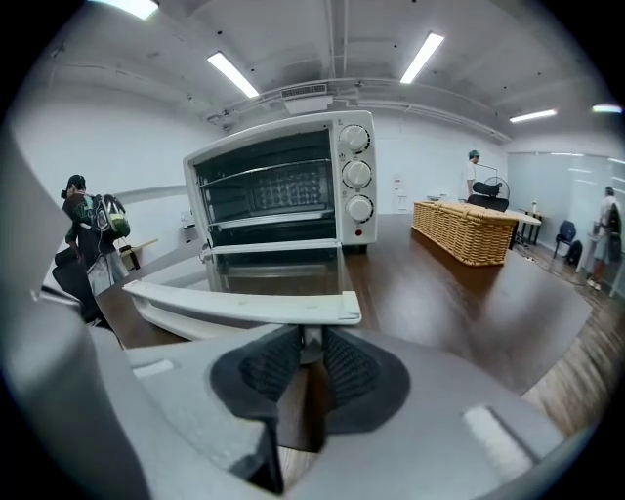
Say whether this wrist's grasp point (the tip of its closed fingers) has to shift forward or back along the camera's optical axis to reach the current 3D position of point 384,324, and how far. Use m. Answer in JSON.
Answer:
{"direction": "forward", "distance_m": 0.031}

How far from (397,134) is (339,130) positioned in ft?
13.724

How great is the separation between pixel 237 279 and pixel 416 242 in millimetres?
408

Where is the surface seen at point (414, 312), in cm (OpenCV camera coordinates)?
(11.6, 7.2, 14.4)

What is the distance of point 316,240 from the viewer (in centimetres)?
30.6

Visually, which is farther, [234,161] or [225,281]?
[234,161]

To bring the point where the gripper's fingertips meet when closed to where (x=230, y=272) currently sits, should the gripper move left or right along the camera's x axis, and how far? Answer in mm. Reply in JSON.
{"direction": "left", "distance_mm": 142}

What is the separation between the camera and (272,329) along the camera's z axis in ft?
0.285

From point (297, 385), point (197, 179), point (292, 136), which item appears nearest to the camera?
point (297, 385)

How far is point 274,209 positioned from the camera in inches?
20.08

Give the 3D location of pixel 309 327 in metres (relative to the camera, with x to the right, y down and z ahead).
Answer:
(-0.004, 0.055, 0.098)

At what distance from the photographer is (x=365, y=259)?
0.936 feet

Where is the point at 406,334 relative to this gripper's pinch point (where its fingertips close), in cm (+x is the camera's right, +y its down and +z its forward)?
(9.9, 3.1, 1.4)

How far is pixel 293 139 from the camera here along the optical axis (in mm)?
248

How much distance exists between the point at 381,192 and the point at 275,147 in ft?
12.347

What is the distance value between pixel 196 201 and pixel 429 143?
15.683 ft

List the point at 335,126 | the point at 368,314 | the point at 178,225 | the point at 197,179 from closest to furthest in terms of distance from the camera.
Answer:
the point at 368,314, the point at 335,126, the point at 197,179, the point at 178,225

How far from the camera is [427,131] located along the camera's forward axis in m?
2.572

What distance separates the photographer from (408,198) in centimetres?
330.8

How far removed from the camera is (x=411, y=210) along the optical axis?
3.399m

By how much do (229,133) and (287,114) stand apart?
171.6 cm

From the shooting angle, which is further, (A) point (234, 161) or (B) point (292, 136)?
(A) point (234, 161)

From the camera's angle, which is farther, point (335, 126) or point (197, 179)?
point (197, 179)

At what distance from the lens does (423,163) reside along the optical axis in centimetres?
291.5

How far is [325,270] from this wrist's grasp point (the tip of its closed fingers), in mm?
151

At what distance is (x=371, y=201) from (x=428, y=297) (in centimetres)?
18.4

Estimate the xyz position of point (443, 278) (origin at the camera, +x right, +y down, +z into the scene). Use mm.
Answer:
(206, 45, 188)
